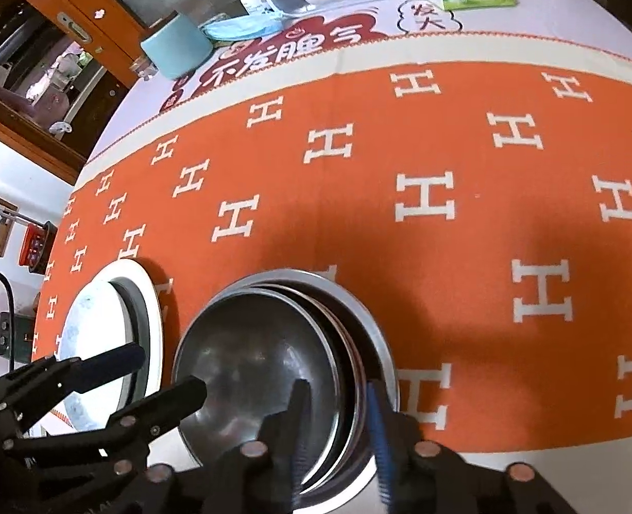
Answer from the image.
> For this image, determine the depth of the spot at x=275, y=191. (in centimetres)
The spot at x=275, y=191 sits about 29.3 centimetres away.
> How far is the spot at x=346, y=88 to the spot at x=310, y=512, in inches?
Roughly 15.1 inches.
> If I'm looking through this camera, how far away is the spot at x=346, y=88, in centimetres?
Looks like 32.0 centimetres.
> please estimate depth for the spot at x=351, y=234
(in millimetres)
245 millimetres from the camera.
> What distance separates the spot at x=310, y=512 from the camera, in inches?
Close to 5.1 inches.
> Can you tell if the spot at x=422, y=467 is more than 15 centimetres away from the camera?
no
